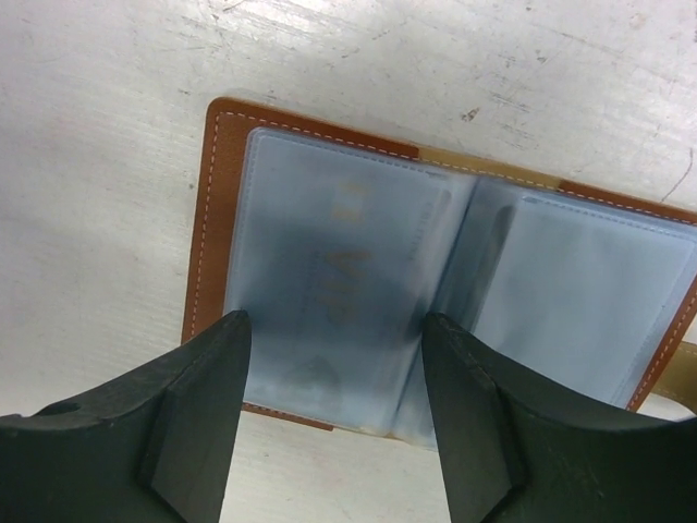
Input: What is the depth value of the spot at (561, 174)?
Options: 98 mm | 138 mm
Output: 138 mm
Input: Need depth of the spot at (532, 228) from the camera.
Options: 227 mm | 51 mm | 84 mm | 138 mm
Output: 138 mm
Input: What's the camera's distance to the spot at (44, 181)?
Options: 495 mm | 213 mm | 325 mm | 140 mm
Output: 140 mm
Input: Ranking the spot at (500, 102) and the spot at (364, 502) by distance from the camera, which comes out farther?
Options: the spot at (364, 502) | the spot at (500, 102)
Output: the spot at (364, 502)
